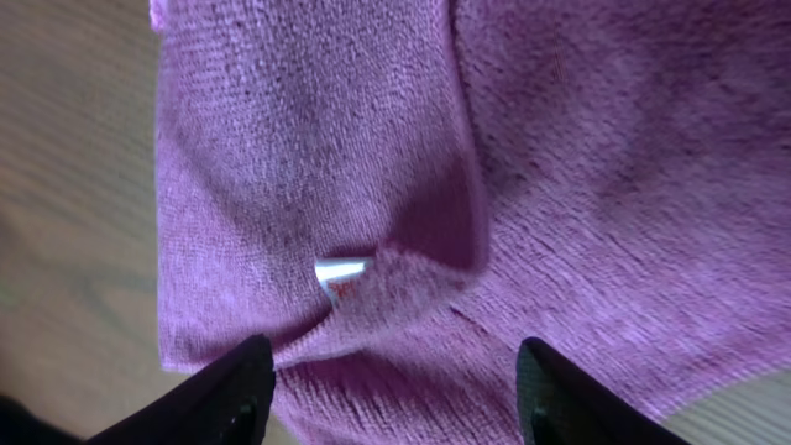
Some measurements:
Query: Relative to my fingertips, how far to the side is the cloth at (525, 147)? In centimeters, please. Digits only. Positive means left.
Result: -3.9
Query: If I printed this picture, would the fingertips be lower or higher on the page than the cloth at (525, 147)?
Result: lower
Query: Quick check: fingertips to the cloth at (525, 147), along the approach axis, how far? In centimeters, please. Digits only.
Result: 4.5
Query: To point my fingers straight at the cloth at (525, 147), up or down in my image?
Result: up
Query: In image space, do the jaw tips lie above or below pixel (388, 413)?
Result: above
